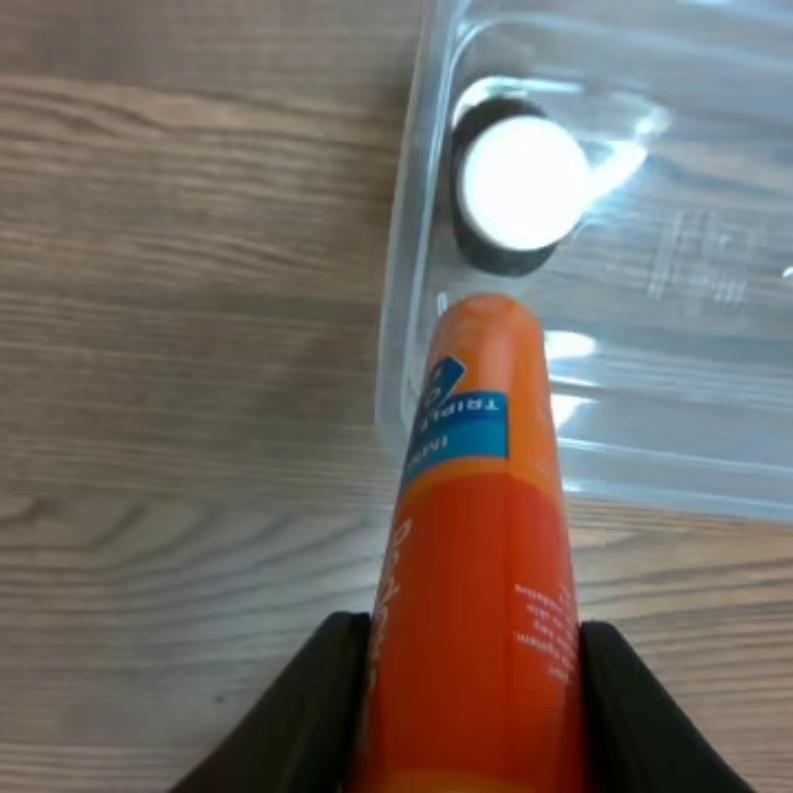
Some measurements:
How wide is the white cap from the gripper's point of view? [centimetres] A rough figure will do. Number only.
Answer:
3
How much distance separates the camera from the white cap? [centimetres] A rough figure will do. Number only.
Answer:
16
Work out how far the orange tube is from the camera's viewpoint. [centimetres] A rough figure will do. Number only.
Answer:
7
